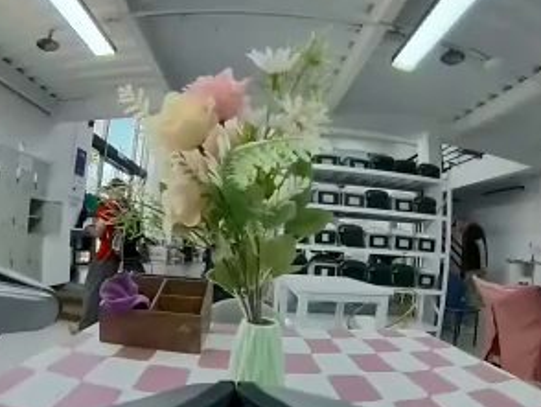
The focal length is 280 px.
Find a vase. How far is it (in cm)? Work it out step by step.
Pixel: (258, 352)
Opposite edges: (232, 353), (282, 353)
Size in the image = 282 - 232 = 50 px
Real size ~ 4.5 cm
Depth = focal length * real size / size in the image = 280 * 4.5 / 50 = 25.2 cm
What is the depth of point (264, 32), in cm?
213.9
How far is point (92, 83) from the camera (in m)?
3.01
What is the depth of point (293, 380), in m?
0.39
